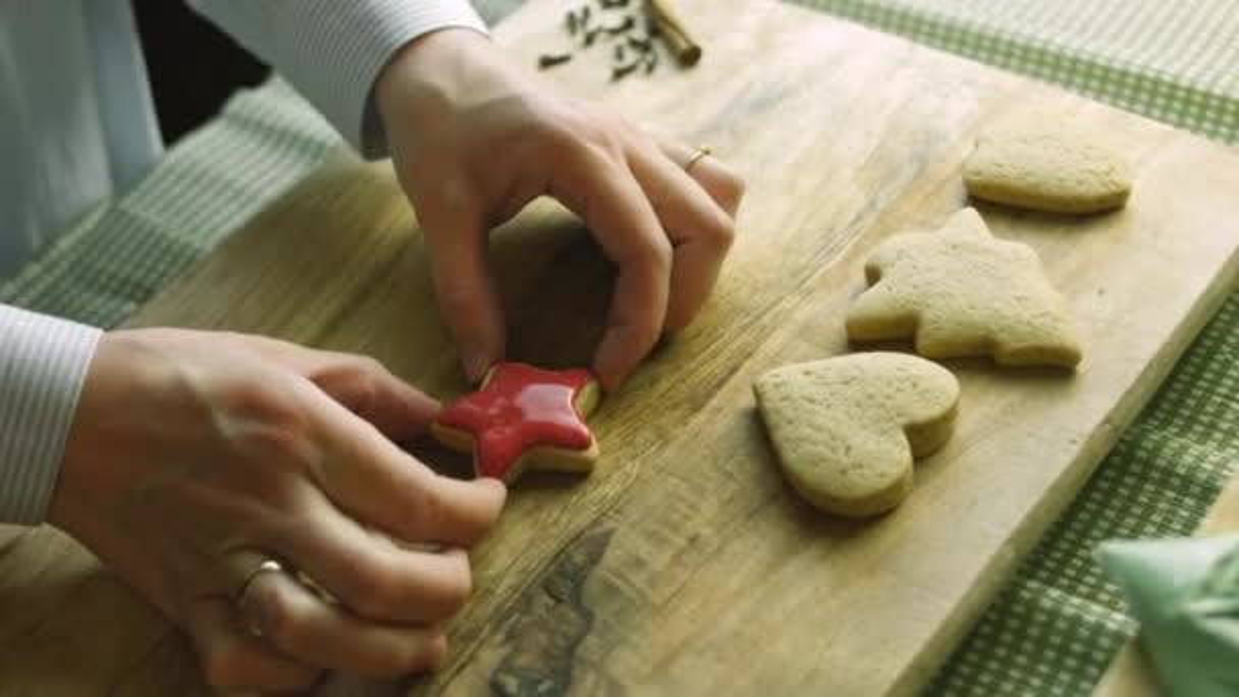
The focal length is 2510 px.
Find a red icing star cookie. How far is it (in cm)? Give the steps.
Pixel: (524, 422)
Edges: (431, 431), (591, 410)
Span in the image = √((591 - 431)² + (431 - 410)²) = 161 px
Physical span ≈ 4.8 cm
Depth = focal length · physical span / span in the image = 2510 · 4.8 / 161 = 74.8 cm
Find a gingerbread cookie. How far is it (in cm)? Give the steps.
Pixel: (964, 298)
Edges: (867, 276), (1074, 325)
Span in the image = √((1074 - 867)² + (325 - 276)²) = 213 px
Physical span ≈ 6.5 cm
Depth = focal length · physical span / span in the image = 2510 · 6.5 / 213 = 76.6 cm
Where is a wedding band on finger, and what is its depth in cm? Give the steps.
Pixel: (251, 583)
Edges: (247, 628), (265, 559)
Span in the image = √((265 - 247)² + (628 - 559)²) = 71 px
Physical span ≈ 1.9 cm
Depth = focal length · physical span / span in the image = 2510 · 1.9 / 71 = 67.2 cm
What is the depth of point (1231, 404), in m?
0.771
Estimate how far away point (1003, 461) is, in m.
0.727
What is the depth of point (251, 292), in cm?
82.0
